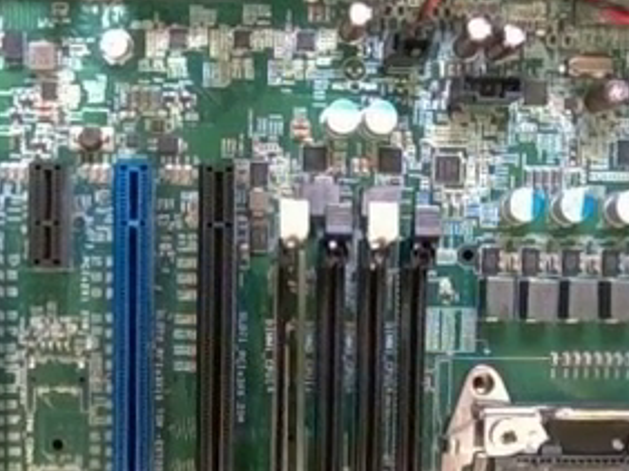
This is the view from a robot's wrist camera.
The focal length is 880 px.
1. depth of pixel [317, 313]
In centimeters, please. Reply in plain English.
Pixel [317, 313] sits 21.7 centimeters from the camera.
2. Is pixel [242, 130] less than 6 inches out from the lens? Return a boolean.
false
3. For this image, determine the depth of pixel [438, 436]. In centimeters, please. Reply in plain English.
The distance from the camera to pixel [438, 436] is 22.0 centimeters.
